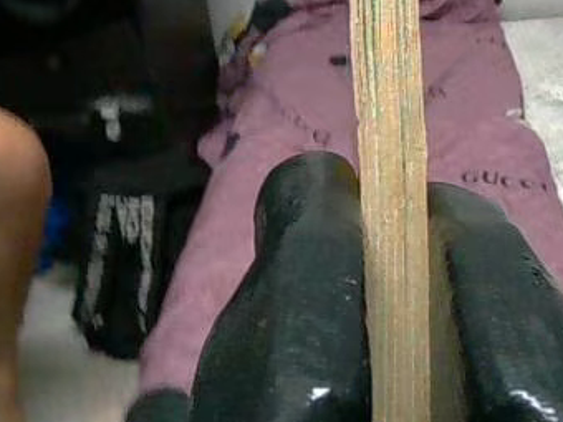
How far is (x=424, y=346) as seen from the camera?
0.077 m

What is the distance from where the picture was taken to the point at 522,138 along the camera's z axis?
860mm

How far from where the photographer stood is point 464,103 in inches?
37.66

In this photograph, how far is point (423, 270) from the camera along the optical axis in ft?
0.251

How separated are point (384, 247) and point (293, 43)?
1.207 m

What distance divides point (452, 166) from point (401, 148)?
78.1cm

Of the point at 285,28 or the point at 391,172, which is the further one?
the point at 285,28

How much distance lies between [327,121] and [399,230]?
90.2 cm

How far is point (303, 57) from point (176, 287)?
584mm

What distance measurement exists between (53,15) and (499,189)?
682mm

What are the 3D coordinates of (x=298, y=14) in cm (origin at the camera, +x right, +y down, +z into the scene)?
(3.3, -39.0, 130.2)

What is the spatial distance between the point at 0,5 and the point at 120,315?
532 millimetres

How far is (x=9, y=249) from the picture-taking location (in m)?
0.847

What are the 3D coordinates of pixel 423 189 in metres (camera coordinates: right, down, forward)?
(0.016, -0.003, 0.077)

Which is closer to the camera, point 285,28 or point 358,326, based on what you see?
point 358,326

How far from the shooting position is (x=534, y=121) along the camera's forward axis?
94.9 cm

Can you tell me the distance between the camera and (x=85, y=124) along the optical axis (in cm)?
115.6

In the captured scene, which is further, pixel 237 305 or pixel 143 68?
pixel 143 68

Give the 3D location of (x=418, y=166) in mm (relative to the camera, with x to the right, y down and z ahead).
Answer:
(16, -5, 78)

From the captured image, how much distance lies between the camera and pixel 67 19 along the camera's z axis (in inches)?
40.76

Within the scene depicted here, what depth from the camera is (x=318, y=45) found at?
3.994 feet
